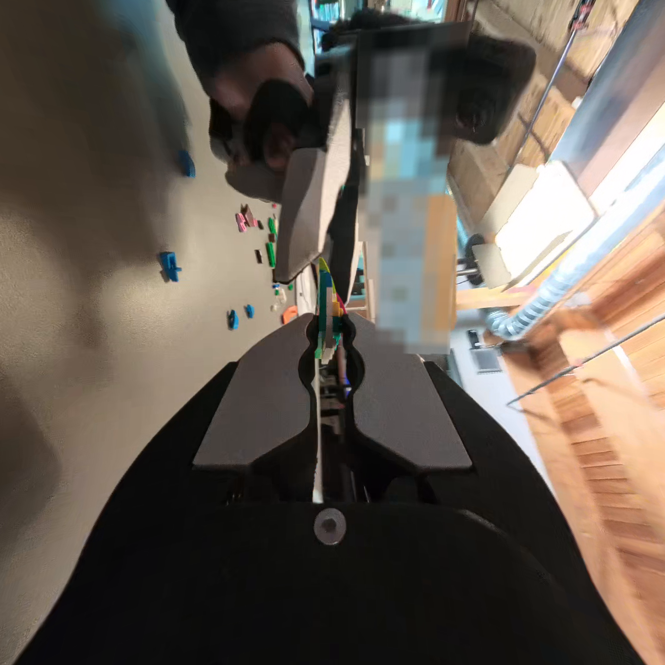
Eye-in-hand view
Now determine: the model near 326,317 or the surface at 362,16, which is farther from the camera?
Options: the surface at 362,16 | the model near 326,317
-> the surface at 362,16
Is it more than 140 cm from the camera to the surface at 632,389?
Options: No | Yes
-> Yes
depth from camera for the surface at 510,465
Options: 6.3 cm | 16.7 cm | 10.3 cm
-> 6.3 cm
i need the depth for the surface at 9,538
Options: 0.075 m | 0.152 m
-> 0.075 m
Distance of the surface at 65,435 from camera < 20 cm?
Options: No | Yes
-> Yes
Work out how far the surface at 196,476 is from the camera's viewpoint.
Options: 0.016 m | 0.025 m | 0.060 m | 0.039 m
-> 0.060 m
